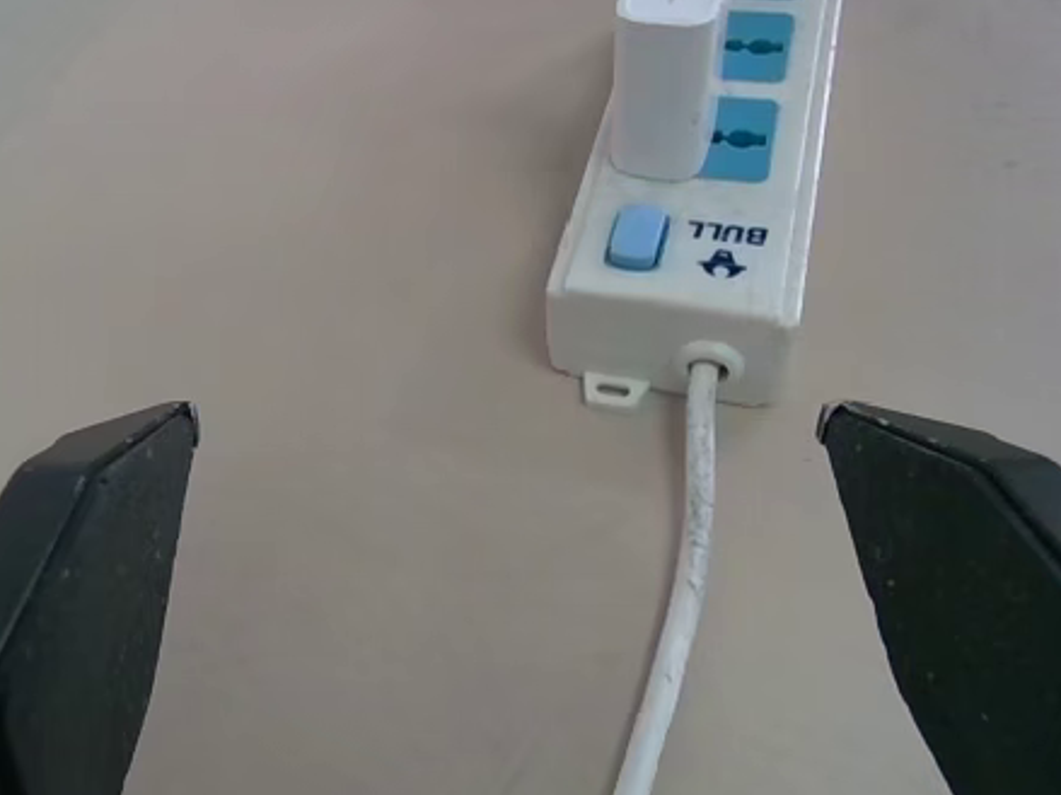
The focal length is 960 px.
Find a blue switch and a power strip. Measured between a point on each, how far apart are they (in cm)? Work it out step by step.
Blue switch: pixel (636, 242), depth ≈ 22.4 cm
Power strip: pixel (673, 274), depth ≈ 22.2 cm
Offset in the image plane ≈ 1.1 cm
Depth offset = 22.4 - 22.2 = 0.2 cm
Straight-line distance = sqrt(offset in the image plane^2 + depth offset^2) = sqrt(1.1^2 + 0.2^2) = 1.1 cm
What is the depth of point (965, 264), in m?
0.259
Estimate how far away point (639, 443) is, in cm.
24.2
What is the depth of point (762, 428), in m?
0.239
